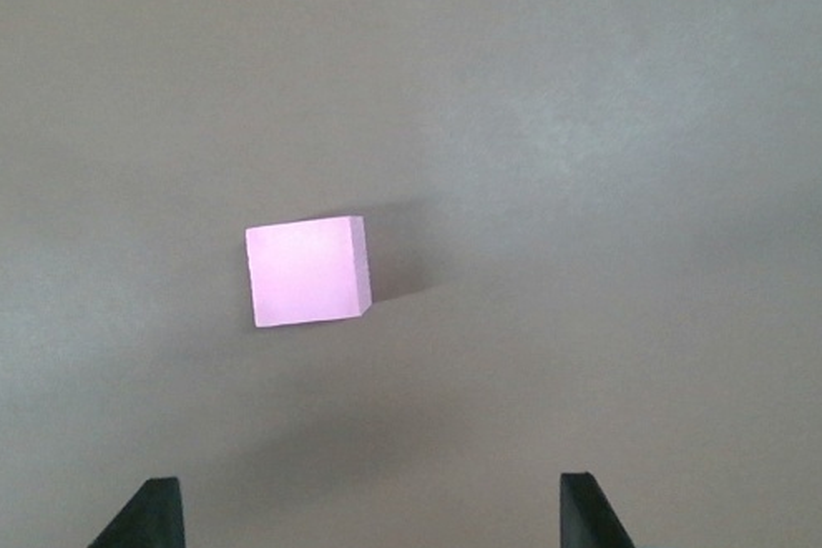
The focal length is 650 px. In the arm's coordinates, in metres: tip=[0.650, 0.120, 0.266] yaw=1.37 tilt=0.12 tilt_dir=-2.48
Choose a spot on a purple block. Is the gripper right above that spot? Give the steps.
Purple block: pixel (306, 264)
Going straight down, the gripper lands at: (431, 323)
Error right in the picture ≈ -0.068 m
Error up in the picture ≈ 0.043 m
Picture right, in the arm's axes = (cos(yaw), sin(yaw)) = (cos(1.37), sin(1.37)) = (0.199, 0.980)
Picture up, in the arm's axes = (-sin(yaw), cos(yaw)) = (-0.980, 0.199)
Move = error right × picture right + error up × picture up = -0.068 × (0.199, 0.980) + 0.043 × (-0.980, 0.199) = (-0.056, -0.058) m
Target = tip + move = (0.650, 0.120) + (-0.056, -0.058) = (0.594, 0.062) m
Length of the move = √((-0.056)² + (-0.058)²) = 0.081 m
Lined up (within 0.02 m)? 0.081 ≥ 0.02, so no
